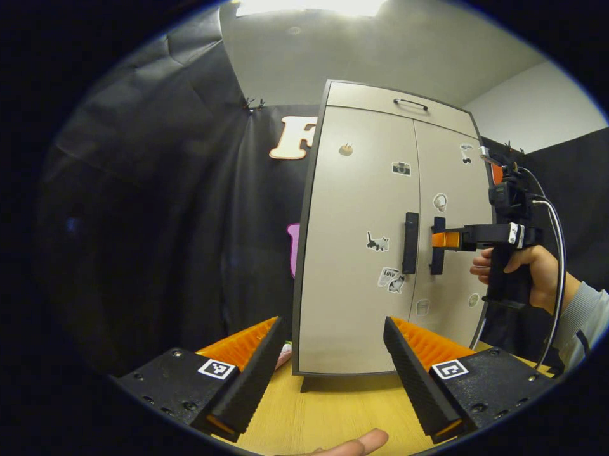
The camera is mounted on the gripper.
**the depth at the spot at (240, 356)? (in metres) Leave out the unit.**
0.088

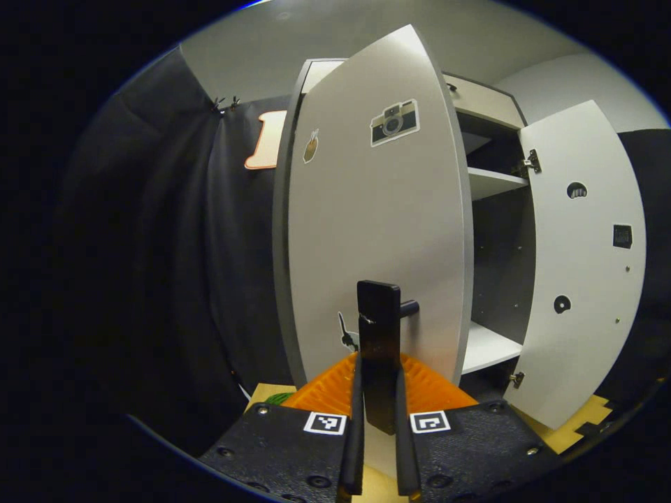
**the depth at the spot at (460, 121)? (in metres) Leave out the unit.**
0.344

